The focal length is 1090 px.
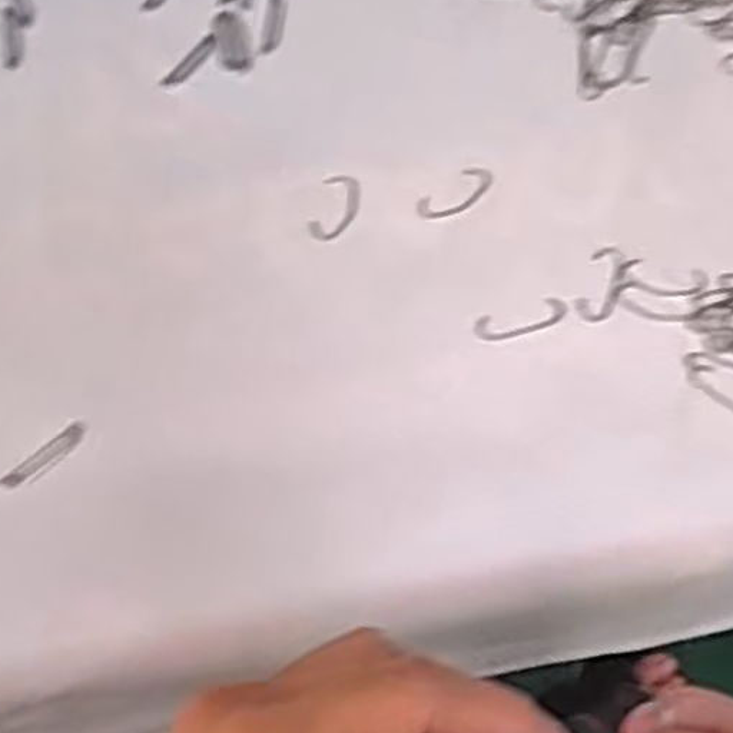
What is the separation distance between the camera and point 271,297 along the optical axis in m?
0.427

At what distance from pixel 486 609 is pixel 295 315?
13.1cm

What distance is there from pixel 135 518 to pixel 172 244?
0.108 metres

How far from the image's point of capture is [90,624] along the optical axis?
1.261 feet

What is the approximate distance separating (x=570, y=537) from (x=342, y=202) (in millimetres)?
158

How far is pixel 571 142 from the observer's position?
1.498 feet

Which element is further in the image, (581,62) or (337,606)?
(581,62)

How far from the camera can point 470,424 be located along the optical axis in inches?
16.35

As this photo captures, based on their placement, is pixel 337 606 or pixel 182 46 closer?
pixel 337 606

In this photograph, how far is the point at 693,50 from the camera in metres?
0.475

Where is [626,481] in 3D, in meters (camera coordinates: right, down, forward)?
(0.096, 0.042, 0.409)

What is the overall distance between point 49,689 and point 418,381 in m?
0.170

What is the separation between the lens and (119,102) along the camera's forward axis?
0.449 m

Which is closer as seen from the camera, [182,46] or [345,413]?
[345,413]

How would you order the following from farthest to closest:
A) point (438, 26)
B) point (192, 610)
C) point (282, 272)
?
point (438, 26)
point (282, 272)
point (192, 610)

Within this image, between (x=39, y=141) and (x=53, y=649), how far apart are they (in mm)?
200

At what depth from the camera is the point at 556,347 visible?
1.390ft

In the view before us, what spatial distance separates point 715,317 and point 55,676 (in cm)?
27.7

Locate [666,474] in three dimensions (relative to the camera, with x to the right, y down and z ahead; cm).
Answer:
(11.1, 4.0, 41.0)

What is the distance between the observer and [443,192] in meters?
0.445

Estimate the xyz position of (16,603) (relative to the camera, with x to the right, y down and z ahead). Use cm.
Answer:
(-12.0, 8.1, 38.2)

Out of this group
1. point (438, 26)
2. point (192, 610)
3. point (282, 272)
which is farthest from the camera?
point (438, 26)

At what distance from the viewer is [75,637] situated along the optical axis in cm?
38.2
